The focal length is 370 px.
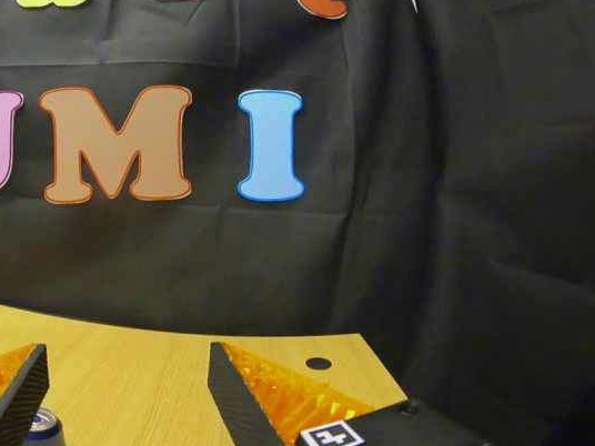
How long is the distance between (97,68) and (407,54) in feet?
2.98

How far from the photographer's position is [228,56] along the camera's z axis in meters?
0.84

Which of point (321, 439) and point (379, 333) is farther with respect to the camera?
point (379, 333)

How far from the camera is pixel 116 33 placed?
761 mm

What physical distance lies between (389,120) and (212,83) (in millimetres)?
484

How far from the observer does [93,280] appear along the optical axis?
757 millimetres

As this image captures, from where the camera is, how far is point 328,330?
0.92 meters

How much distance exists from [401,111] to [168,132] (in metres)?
0.64

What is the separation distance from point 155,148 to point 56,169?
0.25 metres

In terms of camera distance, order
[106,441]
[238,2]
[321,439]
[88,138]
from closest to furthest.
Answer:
[321,439]
[106,441]
[88,138]
[238,2]

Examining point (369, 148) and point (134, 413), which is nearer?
point (134, 413)

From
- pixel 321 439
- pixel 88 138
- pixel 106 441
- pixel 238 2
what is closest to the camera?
pixel 321 439

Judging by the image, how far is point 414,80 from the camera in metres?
1.00

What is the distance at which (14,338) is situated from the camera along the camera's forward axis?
0.54 m

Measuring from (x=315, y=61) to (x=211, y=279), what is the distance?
2.298 feet

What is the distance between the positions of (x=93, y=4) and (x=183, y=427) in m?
1.16

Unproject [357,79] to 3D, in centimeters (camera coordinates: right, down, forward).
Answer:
(20.3, -42.8, 94.5)

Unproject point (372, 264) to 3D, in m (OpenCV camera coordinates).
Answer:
(0.203, 0.116, 0.942)

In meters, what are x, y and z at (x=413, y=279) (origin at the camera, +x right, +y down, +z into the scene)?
(0.339, 0.166, 0.980)

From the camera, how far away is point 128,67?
75.8cm

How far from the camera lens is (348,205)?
36.12 inches

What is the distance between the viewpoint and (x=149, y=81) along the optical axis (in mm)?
770

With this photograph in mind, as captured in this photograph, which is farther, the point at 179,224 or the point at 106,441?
the point at 179,224
